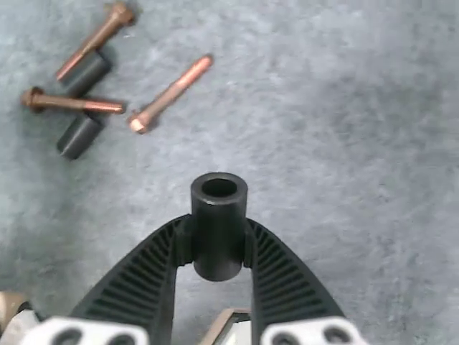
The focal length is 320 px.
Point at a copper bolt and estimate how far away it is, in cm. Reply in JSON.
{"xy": [140, 120], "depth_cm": 23.6}
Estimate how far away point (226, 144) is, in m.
0.246
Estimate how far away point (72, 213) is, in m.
0.260
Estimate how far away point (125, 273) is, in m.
0.094
